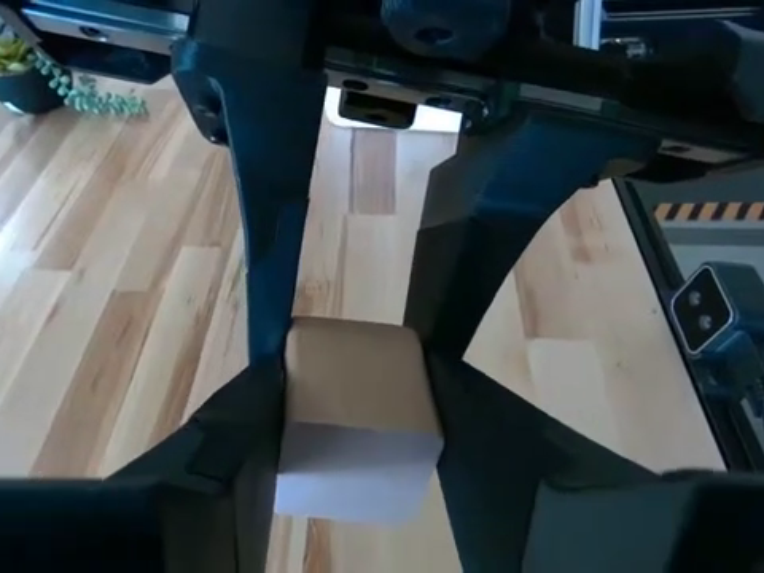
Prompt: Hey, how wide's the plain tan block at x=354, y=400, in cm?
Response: Somewhere near 2.7 cm.

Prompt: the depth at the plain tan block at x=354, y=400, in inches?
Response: The plain tan block at x=354, y=400 sits about 3.7 in away.

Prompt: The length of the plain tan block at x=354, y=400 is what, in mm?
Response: around 40 mm

